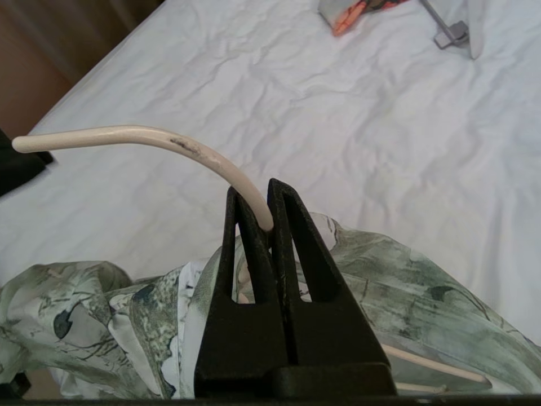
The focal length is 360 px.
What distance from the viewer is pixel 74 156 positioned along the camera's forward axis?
731 mm

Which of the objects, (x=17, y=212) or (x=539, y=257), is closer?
(x=539, y=257)

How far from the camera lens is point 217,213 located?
609mm

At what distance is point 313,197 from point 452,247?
205mm

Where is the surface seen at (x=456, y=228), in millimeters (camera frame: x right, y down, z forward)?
(256, 35, 526)

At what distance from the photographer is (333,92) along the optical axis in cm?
66.3

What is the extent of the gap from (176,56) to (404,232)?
600 mm

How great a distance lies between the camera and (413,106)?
618mm

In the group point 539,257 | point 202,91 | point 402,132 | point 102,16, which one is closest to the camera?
point 539,257

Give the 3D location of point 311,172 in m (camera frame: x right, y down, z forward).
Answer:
(0.065, -0.050, 0.608)

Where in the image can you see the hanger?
(128, 136)

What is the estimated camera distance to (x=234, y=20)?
785 millimetres

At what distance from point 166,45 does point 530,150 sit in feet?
2.352

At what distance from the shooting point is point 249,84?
0.711 metres

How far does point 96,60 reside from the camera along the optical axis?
1536 mm

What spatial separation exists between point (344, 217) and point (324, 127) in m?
0.170

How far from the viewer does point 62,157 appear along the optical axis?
738mm

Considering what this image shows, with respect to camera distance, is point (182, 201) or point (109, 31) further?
point (109, 31)
